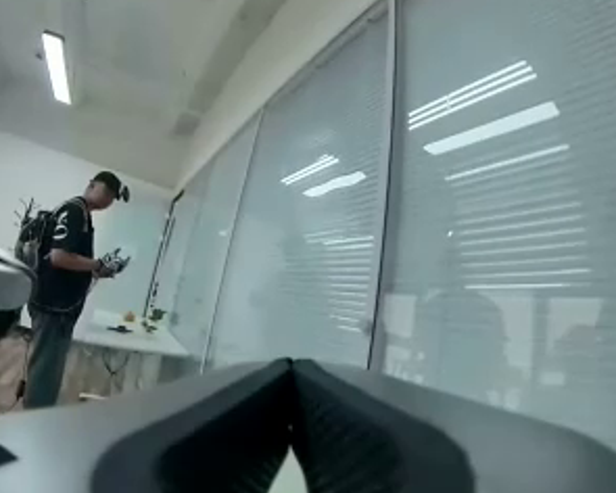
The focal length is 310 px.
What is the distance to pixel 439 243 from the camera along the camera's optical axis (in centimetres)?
63.3

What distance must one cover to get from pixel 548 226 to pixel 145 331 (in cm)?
249.0

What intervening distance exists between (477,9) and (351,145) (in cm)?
53.9

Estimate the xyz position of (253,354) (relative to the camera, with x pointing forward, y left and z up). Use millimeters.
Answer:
(1181, 203, -413)

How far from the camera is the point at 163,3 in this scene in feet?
6.891

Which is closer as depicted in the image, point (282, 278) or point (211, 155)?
point (282, 278)

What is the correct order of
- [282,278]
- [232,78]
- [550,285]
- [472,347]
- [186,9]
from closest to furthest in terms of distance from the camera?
[550,285]
[472,347]
[282,278]
[186,9]
[232,78]

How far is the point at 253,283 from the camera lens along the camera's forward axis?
133.8 cm

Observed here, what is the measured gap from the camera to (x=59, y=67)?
2.208 meters

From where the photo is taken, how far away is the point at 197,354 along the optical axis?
5.755ft

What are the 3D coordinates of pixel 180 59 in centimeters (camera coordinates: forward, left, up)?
(277.2, 133.0, 191.8)

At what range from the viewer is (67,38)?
2256mm

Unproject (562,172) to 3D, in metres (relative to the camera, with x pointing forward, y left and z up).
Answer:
(0.439, -0.429, 0.111)

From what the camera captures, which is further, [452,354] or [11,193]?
[11,193]

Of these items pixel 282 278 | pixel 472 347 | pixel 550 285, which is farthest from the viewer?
pixel 282 278

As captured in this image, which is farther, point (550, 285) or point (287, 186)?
point (287, 186)

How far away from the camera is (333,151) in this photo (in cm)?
105.9

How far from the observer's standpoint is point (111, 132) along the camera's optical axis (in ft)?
12.004

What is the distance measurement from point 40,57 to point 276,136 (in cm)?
340.7

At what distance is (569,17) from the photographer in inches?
16.79

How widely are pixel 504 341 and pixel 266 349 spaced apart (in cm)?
81.6

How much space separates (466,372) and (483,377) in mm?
33

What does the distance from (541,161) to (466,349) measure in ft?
1.172
